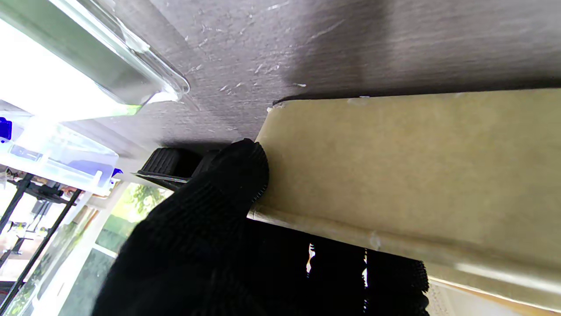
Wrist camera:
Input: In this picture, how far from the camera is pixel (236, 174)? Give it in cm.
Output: I'd say 8.2 cm.
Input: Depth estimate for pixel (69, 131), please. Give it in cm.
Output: I'd estimate 30.9 cm.
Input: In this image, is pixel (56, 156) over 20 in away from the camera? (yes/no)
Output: no
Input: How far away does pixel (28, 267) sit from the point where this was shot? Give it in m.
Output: I'd estimate 0.773 m.
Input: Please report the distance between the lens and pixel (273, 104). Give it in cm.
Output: 12.1 cm, roughly.
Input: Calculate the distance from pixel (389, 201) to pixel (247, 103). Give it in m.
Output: Around 0.085 m, point to point.
